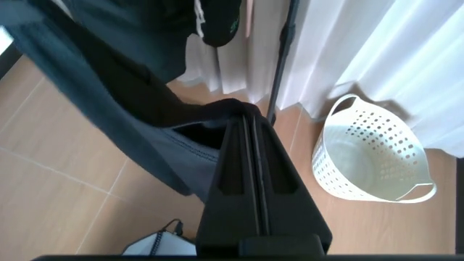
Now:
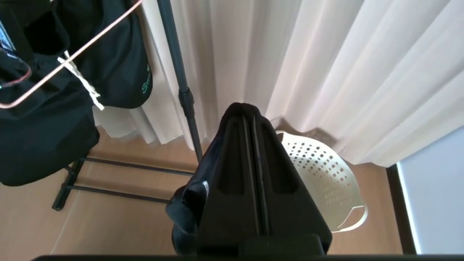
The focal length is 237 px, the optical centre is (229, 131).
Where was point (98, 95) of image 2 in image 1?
[203, 21]
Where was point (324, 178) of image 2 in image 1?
[385, 153]
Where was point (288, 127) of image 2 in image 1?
[361, 94]
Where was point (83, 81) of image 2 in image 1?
[197, 3]
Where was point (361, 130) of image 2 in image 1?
[444, 109]
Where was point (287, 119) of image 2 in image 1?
[361, 85]
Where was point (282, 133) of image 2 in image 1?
[354, 97]
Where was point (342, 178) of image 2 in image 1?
[408, 155]
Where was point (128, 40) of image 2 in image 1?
out of view
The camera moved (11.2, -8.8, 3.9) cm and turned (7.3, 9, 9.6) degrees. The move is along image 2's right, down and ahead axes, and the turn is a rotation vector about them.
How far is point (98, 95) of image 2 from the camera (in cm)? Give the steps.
Same point in image 1: (203, 21)
Lens distortion: small
Corrected for the turn = (203, 21) rotated by (-7.3, -9, -9.6) degrees = (151, 61)
Parallax in x = 151 - 98 = 53 px
Pixels from centre = 151 - 229 = -78 px
Depth = (focal length * move right - pixels from centre * move ahead) / parallax = (237 * 11.2 - (-78) * 3.9) / 53 = (2654.4 - (-304.2)) / 53 = 2958.6 / 53 = 55.8 cm
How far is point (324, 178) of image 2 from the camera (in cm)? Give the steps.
Same point in image 1: (385, 153)
Lens distortion: small
Corrected for the turn = (385, 153) rotated by (-7.3, -9, -9.6) degrees = (342, 159)
Parallax in y = 159 - 178 = -19 px
Pixels from centre = 159 - 131 = 28 px
Depth = (focal length * move down - pixels from centre * move ahead) / parallax = (237 * (-8.8) - 28 * 3.9) / (-19) = (-2085.6 - 109.2) / (-19) = -2194.8 / (-19) = 115.5 cm
